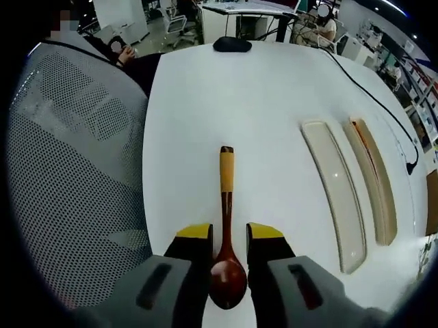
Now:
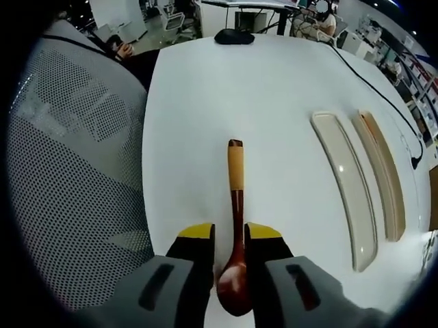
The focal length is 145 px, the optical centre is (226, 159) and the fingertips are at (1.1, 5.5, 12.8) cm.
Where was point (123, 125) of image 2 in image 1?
[124, 127]
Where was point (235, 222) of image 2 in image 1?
[224, 220]
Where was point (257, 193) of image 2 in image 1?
[247, 195]
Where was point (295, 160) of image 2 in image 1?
[283, 166]
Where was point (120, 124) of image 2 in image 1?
[121, 126]
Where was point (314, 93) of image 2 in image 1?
[306, 101]
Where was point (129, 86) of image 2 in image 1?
[130, 91]
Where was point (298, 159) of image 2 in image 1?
[286, 165]
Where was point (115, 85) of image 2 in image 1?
[116, 89]
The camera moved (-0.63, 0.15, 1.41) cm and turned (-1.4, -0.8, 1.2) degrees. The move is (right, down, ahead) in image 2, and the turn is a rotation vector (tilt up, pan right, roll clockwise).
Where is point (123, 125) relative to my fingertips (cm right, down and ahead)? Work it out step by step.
Same point in image 1: (124, 127)
Lens distortion: too large to triangulate
Depth by eye ≈ 16.6 cm
Right of the camera ≈ -14.9 cm
Down from the camera ≈ -4.9 cm
Offset = (right, down, depth) − fingertips = (-14.9, -4.9, 16.6) − (1.1, 5.5, 12.8) = (-16.0, -10.4, 3.8) cm
Is that point where the fingertips would close? no
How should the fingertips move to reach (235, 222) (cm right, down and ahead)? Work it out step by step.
Same point in image 1: (224, 220)
Lens distortion: small
With the camera's turn undone = (224, 220) rotated by (1.4, 0.8, -1.2) degrees = (227, 216)
Parallax in x = 227 − 235 = -8 px, too small to triangulate
Depth by eye ≈ 12.3 cm
Right of the camera ≈ 0.8 cm
Down from the camera ≈ 5.7 cm
Offset = (right, down, depth) − fingertips = (0.8, 5.7, 12.3) − (1.1, 5.5, 12.8) = (-0.3, 0.2, -0.5) cm
Is that point where the fingertips would close? yes
